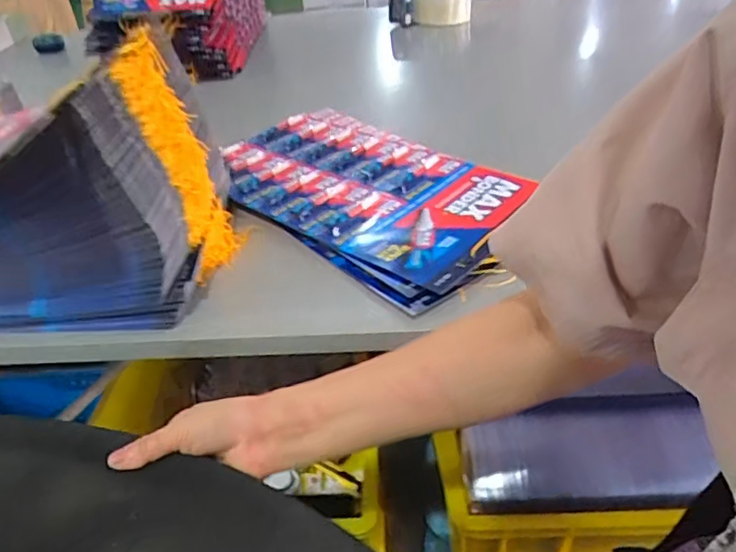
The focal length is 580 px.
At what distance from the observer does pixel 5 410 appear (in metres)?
1.128

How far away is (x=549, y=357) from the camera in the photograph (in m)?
0.390

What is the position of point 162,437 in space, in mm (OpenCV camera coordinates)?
(-151, 119, 428)

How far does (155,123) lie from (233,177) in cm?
21.9

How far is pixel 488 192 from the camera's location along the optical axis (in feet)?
2.238

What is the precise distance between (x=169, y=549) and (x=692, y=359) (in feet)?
1.076

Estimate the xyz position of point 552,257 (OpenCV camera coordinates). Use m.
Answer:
(0.104, -0.010, 0.330)

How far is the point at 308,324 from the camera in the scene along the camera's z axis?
54.5 cm

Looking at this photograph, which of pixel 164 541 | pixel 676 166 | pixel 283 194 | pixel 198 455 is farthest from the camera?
pixel 283 194

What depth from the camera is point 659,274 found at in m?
0.290

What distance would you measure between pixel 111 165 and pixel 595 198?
1.191 feet

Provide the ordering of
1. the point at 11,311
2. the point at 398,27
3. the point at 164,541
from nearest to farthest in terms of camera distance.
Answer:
1. the point at 164,541
2. the point at 11,311
3. the point at 398,27

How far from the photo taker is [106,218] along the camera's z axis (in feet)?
1.623

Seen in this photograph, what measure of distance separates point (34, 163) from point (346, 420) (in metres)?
0.318

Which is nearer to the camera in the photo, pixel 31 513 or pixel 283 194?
pixel 31 513

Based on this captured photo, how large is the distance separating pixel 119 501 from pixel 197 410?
7.9cm

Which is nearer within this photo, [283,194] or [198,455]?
[198,455]

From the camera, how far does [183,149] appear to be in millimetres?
575

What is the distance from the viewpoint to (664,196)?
26.0 centimetres

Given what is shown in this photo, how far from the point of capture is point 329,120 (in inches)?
35.42

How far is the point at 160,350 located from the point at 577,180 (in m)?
0.399

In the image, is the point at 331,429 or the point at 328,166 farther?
the point at 328,166

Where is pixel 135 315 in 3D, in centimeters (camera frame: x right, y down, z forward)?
(-22.0, 3.8, 55.2)
